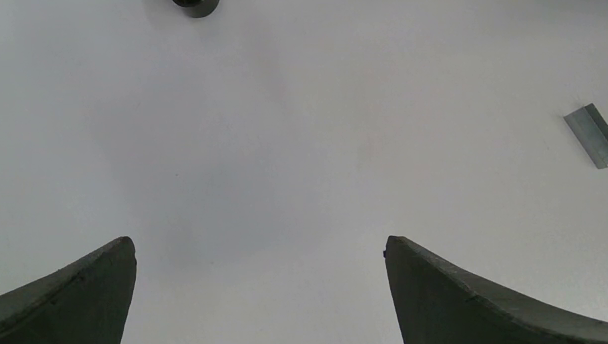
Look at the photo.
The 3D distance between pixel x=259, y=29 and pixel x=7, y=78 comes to 17.7 cm.
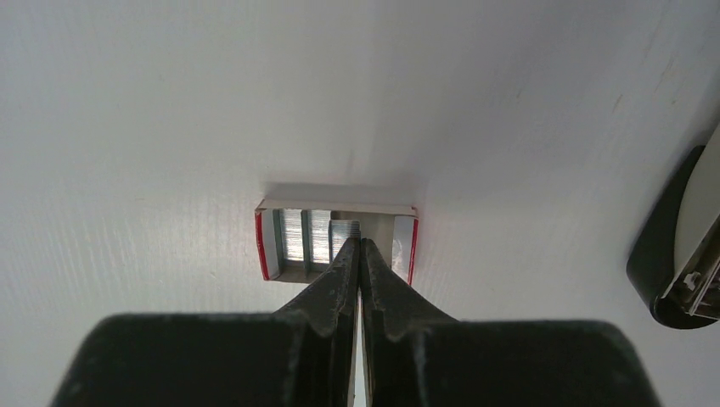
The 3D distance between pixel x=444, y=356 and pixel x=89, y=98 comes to 17.6 cm.
